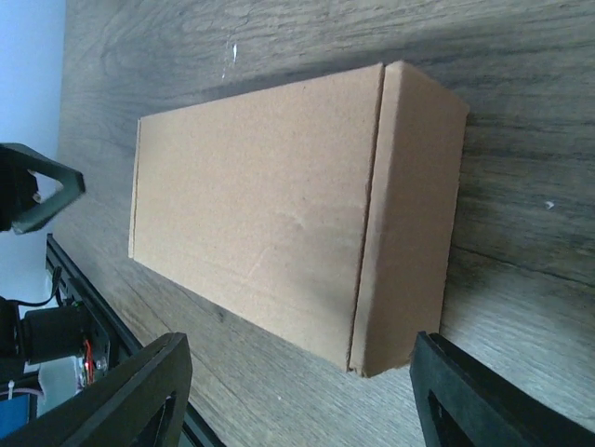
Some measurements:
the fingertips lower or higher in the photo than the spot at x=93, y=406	higher
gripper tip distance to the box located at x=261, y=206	2.3 inches
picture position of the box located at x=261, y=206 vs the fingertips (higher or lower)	higher
